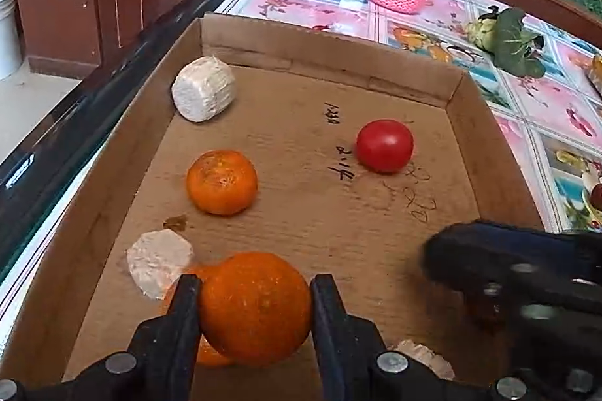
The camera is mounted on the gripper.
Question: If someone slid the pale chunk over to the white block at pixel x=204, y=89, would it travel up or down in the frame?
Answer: up

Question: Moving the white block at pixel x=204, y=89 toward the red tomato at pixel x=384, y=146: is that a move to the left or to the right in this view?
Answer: right

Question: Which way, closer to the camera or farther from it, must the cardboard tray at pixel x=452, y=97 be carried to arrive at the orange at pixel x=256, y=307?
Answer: closer

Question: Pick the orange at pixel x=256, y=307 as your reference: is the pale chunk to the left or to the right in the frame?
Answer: left

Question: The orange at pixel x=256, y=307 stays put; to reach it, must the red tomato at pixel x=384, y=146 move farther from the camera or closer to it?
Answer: closer

